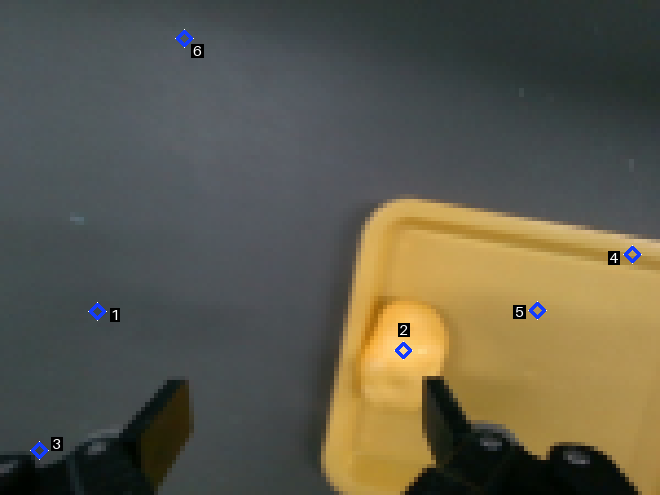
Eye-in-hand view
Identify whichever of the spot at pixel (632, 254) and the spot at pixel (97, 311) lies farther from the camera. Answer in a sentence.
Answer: My answer is the spot at pixel (97, 311).
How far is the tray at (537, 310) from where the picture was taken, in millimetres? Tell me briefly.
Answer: 342 millimetres or so.
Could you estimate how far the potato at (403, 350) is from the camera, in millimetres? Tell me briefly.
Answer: About 311 millimetres from the camera.
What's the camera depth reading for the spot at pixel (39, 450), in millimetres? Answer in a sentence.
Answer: It's 399 millimetres away.
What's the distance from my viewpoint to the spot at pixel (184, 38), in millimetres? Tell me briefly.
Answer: Somewhere near 338 millimetres.
